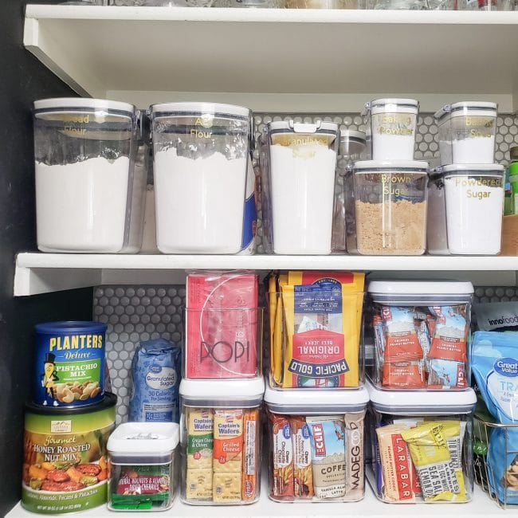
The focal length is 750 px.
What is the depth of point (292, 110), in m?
1.367
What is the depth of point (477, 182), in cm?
112.3
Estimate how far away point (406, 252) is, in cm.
112.3
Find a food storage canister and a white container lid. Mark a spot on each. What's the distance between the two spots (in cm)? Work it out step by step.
Food storage canister: pixel (89, 175), depth ≈ 108.9 cm
White container lid: pixel (421, 402), depth ≈ 113.1 cm
Difference in the image plane ≈ 59.8 cm
Depth difference = 113.1 − 108.9 = 4.2 cm
Distance = √(difference in the image plane² + depth difference²) = √(59.8² + 4.2²) = 59.9 cm
